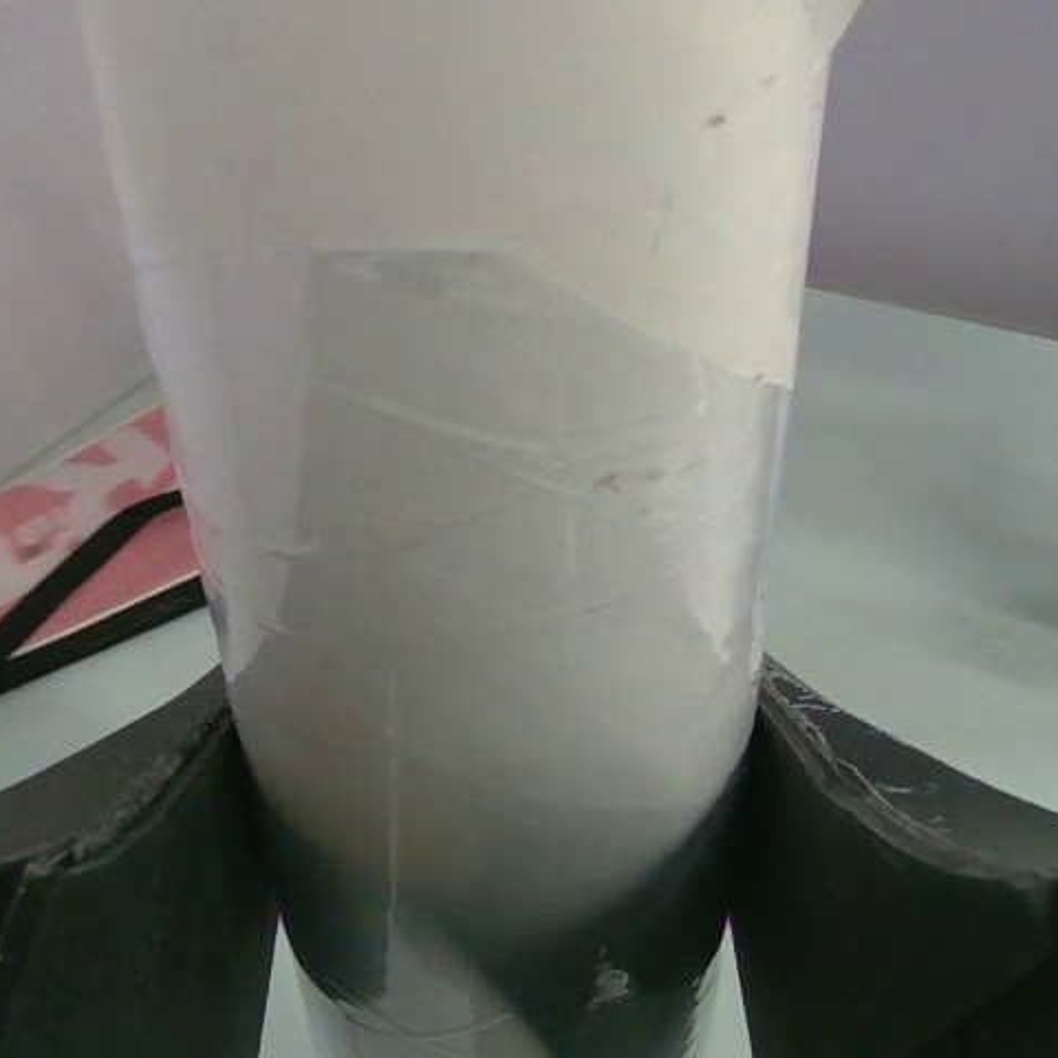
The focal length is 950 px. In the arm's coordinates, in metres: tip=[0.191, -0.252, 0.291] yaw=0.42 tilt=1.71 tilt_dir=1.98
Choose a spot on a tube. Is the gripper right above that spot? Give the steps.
Tube: at (466, 199)
Where the gripper would land: below the image
Error right in the image ≈ 0.008 m
Error up in the image ≈ -0.040 m (measured in the arm's xy plane; from this camera angle, the point appears above the landing spot)
Image right, in the arm's axes = (cos(yaw), sin(yaw)) = (cos(0.42), sin(0.42)) = (0.913, 0.408)
Image up, in the arm's axes = (-sin(yaw), cos(yaw)) = (-0.408, 0.913)
Move = error right × image right + error up × image up = 0.008 × (0.913, 0.408) + (-0.040) × (-0.408, 0.913) = (0.024, -0.033) m
Target = tip + move = (0.191, -0.252) + (0.024, -0.033) = (0.215, -0.285) m
Distance to move = √(0.024² + (-0.033)²) = 0.041 m
Lined up (within 0.02 m)? 0.041 ≥ 0.02, so no
